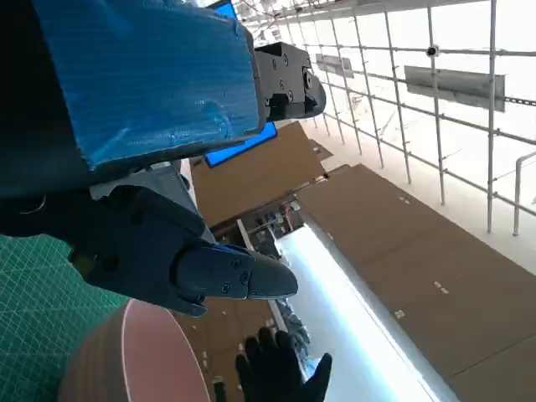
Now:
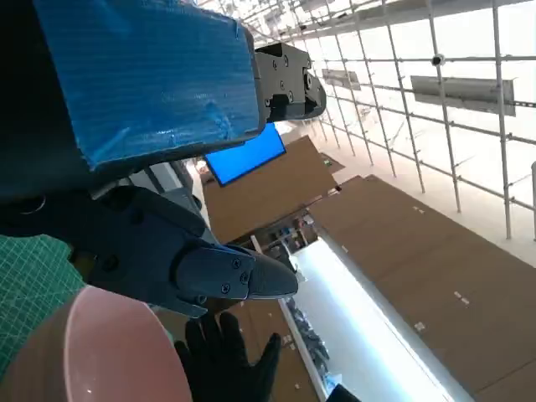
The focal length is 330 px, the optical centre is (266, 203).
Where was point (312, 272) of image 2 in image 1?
[297, 258]
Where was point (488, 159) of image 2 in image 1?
[475, 153]
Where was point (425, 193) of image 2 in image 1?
[411, 183]
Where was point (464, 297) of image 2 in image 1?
[444, 287]
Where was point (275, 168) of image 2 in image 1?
[264, 153]
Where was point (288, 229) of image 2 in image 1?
[274, 215]
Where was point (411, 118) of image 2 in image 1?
[402, 109]
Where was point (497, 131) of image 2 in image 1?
[486, 125]
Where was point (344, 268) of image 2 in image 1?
[328, 255]
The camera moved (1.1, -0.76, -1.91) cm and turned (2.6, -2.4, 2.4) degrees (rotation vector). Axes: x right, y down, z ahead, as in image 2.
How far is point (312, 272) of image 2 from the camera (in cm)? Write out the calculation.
Same point in image 1: (297, 258)
Lens distortion: small
Without the rotation = (297, 258) rotated by (-2.6, 2.4, -2.4) degrees = (314, 272)
Parallax in x = 314 - 312 = 2 px, too small to triangulate
Depth by eye: about 336.5 cm
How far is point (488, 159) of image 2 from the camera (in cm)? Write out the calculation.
Same point in image 1: (475, 153)
Lens distortion: small
Without the rotation = (475, 153) rotated by (-2.6, 2.4, -2.4) degrees = (491, 158)
Parallax in x = 491 - 488 = 3 px, too small to triangulate
Depth by eye: about 280.6 cm
